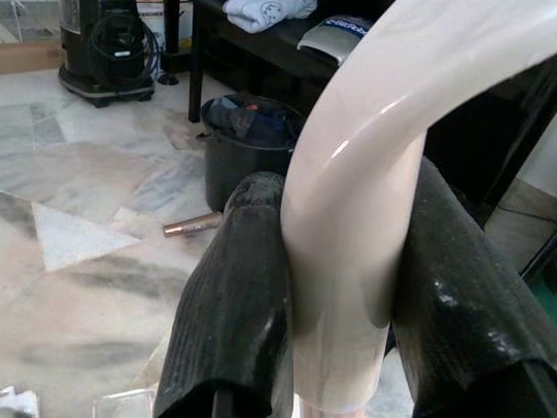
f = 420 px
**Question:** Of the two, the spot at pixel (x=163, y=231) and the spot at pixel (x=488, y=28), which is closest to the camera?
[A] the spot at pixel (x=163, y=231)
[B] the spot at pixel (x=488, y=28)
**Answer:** [B]

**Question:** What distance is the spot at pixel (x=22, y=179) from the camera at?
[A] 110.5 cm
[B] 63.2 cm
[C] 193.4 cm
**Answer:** [A]

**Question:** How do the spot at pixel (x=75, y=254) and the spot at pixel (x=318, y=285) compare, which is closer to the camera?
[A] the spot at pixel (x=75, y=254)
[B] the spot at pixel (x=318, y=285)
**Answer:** [B]

